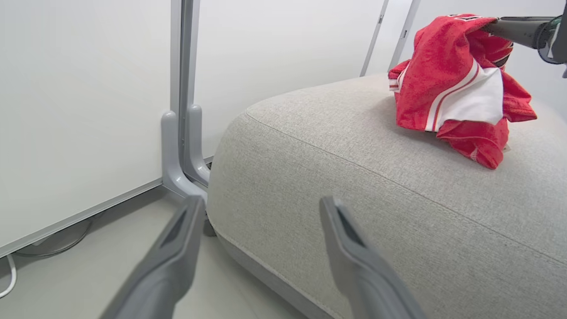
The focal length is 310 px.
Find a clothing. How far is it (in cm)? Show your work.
Pixel: (461, 97)
Opposite edges: (415, 49), (517, 121)
Size in pixels = sqrt((517 - 415)^2 + (121 - 49)^2) = 125 px
Actual size ≈ 15.4 cm
Distance from the camera = focal length * actual size / size in pixels = 310 * 15.4 / 125 = 38.2 cm
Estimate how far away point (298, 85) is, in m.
1.067
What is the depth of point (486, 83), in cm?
34.3
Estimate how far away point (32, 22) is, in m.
0.400
